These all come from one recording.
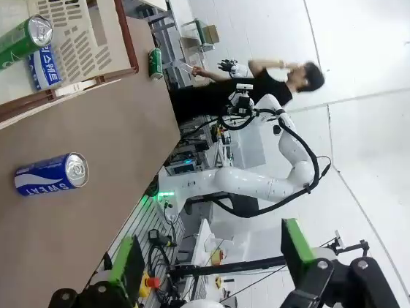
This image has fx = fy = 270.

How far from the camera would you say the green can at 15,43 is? 11.0 inches
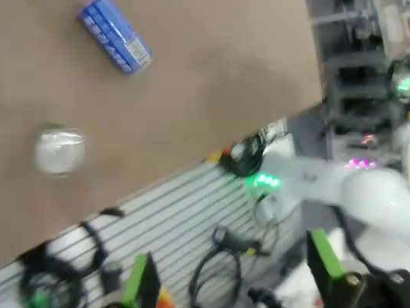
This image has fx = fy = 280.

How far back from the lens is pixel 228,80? 22.0 inches
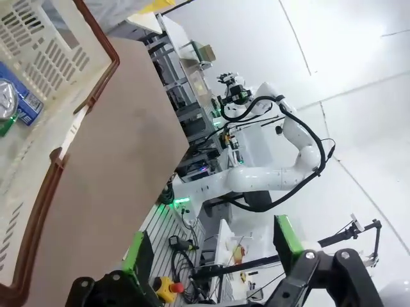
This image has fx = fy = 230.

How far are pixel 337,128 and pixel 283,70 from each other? 62.6 inches
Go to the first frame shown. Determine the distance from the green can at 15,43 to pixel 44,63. 4.8 inches
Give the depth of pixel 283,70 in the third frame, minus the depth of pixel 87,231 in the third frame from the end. 134.7 inches
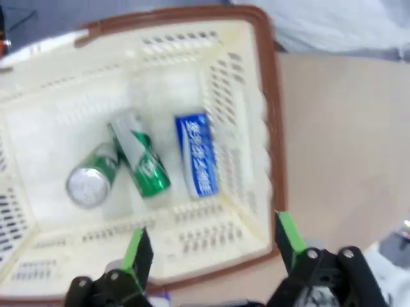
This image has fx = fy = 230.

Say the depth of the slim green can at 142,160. 12.5 inches
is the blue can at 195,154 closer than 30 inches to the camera yep
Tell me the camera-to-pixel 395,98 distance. 19.6 inches
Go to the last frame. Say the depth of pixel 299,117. 16.9 inches
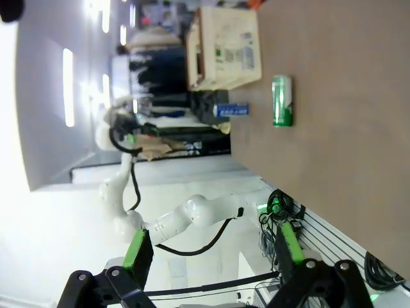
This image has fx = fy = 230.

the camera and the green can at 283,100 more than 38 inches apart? nope
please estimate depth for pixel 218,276 71.1 inches
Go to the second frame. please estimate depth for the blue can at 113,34 14.2 inches
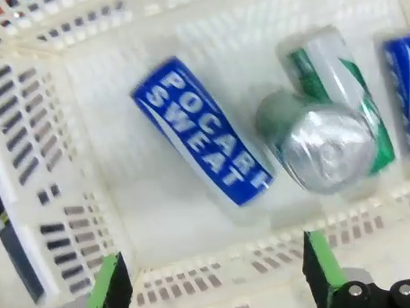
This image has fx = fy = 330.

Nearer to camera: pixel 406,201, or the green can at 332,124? the green can at 332,124
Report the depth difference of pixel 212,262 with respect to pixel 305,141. 5.3 inches
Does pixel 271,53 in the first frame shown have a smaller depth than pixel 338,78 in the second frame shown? nope
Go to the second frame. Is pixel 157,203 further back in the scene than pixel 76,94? yep
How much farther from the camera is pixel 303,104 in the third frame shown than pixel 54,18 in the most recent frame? 154.1 inches
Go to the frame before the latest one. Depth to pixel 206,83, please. 31.2 inches
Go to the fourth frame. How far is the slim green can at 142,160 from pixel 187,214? 4.3 inches
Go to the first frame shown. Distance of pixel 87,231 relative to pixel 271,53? 167.4 inches
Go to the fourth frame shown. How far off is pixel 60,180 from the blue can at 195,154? 9.3 inches
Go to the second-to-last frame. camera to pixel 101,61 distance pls 94.9 inches
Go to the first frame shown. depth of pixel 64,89 10.0 inches
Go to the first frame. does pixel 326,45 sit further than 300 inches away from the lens nope
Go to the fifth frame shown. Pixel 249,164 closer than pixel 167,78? yep
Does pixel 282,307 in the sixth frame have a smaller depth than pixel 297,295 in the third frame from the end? nope
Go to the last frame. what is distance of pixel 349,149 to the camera 6.4 inches
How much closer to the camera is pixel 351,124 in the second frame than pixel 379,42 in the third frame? 28.1 inches
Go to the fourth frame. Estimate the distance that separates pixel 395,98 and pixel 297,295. 27.6 inches
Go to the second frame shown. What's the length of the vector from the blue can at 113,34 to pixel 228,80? 10.5 inches
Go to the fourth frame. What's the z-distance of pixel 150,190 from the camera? 12.9 inches
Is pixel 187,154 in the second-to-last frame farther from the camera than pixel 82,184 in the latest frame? yep
